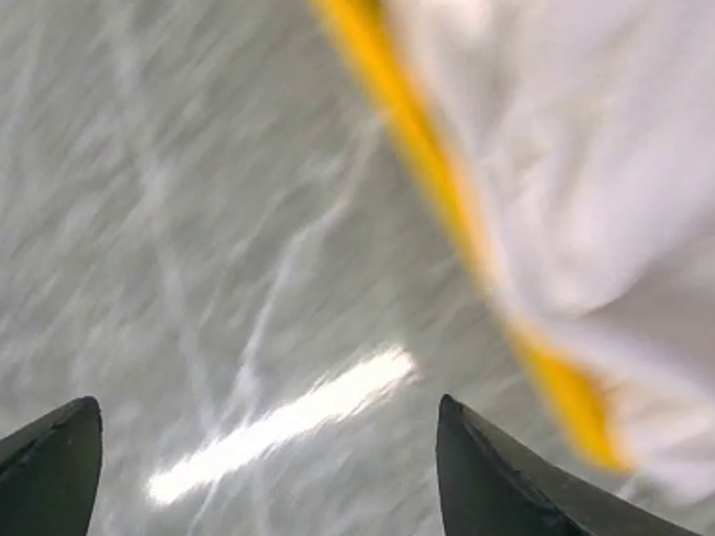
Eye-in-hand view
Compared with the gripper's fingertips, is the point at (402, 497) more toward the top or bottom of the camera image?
bottom
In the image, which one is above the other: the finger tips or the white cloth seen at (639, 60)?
the white cloth seen at (639, 60)
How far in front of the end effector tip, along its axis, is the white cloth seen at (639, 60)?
approx. 12.9 centimetres
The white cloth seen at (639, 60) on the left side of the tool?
no
